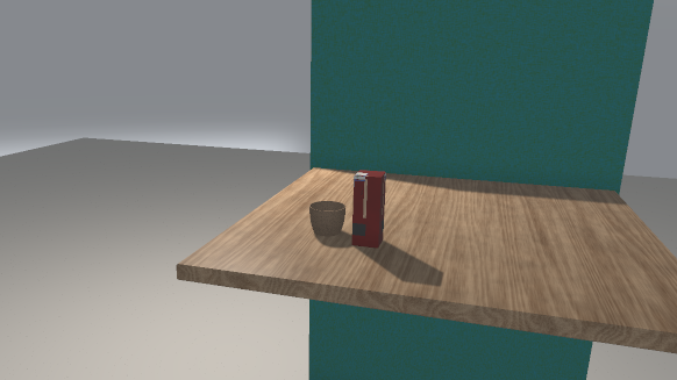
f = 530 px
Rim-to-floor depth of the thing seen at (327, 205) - 5.2 cm
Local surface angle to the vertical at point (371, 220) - 0°
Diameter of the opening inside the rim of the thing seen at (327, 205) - 6.9 cm
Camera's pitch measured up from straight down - 75°
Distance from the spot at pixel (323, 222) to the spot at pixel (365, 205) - 10.4 cm
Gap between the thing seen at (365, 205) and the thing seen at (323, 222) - 3.0 cm
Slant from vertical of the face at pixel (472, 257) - 90°
